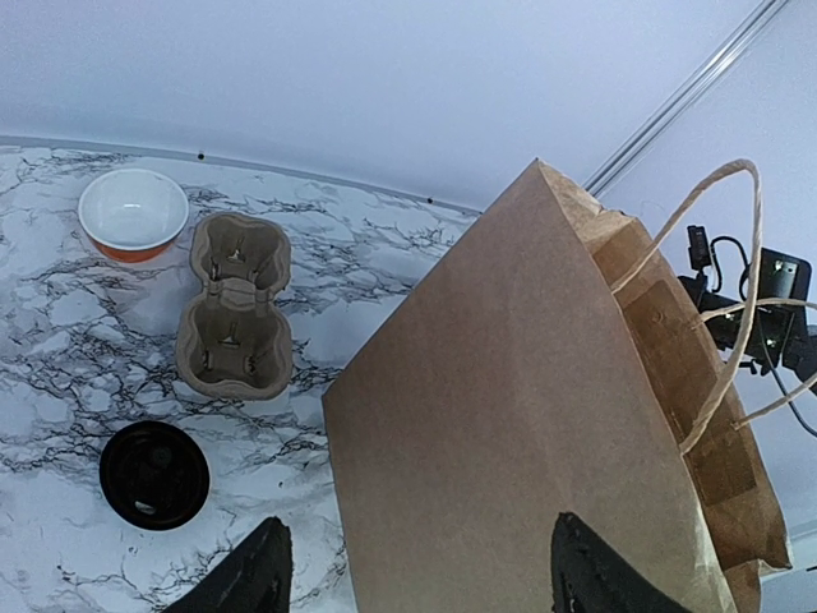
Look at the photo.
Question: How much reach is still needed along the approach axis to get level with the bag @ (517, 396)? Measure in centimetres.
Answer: 10.4

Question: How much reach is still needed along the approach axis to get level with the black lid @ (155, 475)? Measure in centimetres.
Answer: 14.4

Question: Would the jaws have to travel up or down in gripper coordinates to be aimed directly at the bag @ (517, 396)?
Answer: down

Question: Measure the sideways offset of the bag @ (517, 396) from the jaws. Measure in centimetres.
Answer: 4.7 to the right

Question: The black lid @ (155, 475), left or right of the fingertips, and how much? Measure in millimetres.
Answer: 212 to the left

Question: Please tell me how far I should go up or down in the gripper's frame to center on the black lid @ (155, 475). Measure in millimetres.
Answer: 150 down

